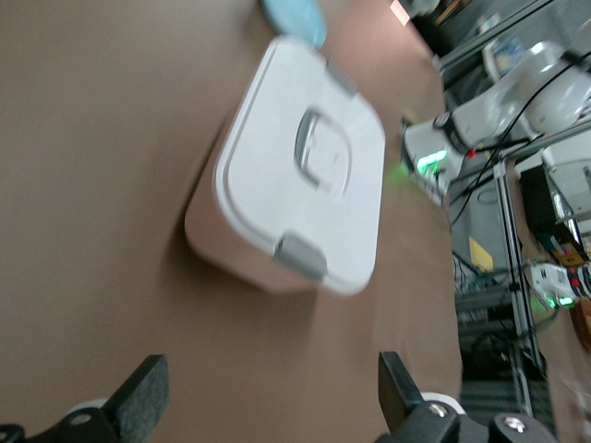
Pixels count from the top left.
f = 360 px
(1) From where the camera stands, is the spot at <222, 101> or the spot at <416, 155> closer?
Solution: The spot at <222, 101>.
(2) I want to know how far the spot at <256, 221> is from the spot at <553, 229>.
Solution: Around 179.8 cm.
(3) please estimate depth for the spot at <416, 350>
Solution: Around 75.3 cm.
